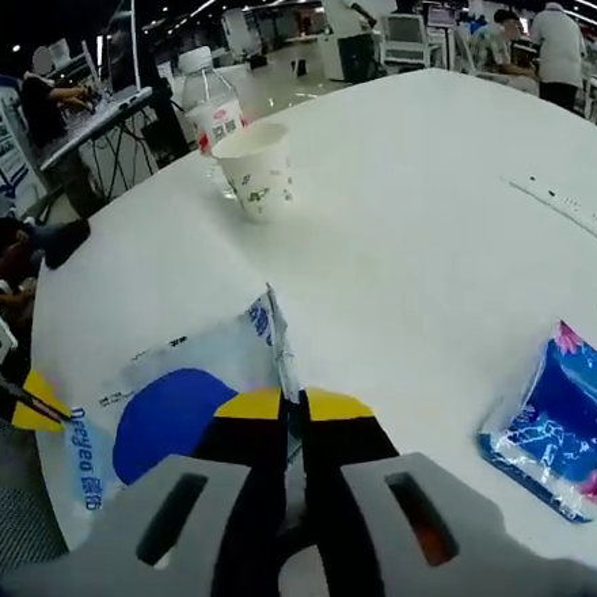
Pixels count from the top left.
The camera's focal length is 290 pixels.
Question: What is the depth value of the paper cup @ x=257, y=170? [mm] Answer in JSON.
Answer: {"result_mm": 227}

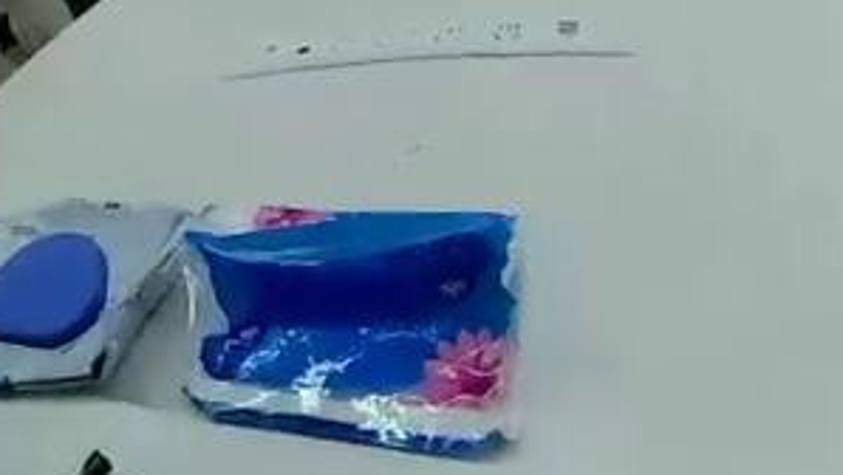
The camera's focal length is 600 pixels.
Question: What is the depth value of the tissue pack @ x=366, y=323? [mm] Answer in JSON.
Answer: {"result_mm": 220}

